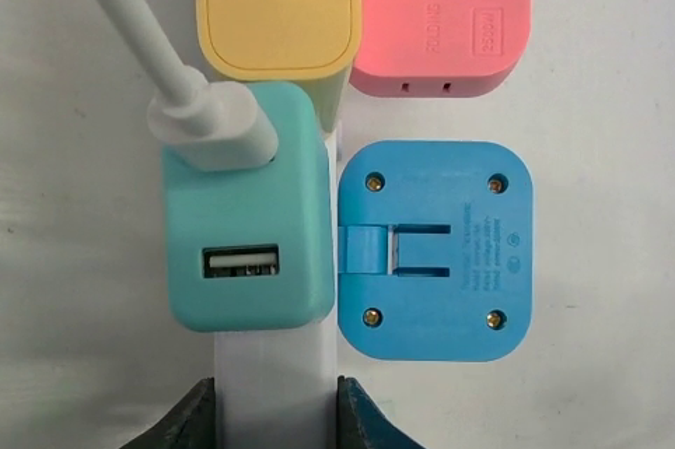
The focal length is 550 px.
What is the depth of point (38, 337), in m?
0.162
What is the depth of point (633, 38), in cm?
39.9
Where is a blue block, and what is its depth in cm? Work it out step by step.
Location: (436, 252)
Endpoints: (434, 359), (436, 141)
Span in pixels = √((436 − 434)² + (359 − 141)²) = 218 px
True span ≈ 6.4 cm
Depth = focal length × true span ÷ span in pixels = 550 × 6.4 ÷ 218 = 16.1 cm
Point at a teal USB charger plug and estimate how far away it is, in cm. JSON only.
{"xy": [244, 231], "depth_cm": 10.4}
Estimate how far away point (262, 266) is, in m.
0.105
